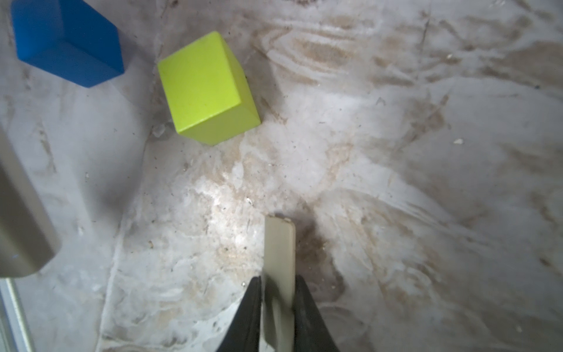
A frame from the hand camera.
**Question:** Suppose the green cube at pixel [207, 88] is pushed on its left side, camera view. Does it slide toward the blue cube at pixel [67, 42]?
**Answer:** no

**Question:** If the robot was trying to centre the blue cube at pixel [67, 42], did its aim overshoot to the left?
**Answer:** no

